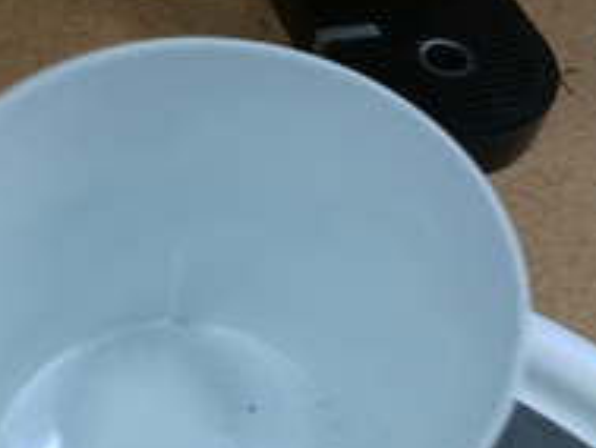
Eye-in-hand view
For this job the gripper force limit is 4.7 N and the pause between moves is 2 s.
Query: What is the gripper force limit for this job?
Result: The gripper force limit is 4.7 N.
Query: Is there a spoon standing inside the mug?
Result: No, there is no spoon in the mug.
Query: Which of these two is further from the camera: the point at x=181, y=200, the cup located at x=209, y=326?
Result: cup located at x=209, y=326
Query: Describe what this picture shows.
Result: A close view into a white mug with a handle, with a black object with a ridged top and a round ring behind it on a brown surface.
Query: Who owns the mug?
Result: The photo can't show who owns the mug, so I can't tell.
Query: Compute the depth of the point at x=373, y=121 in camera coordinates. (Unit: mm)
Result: 132
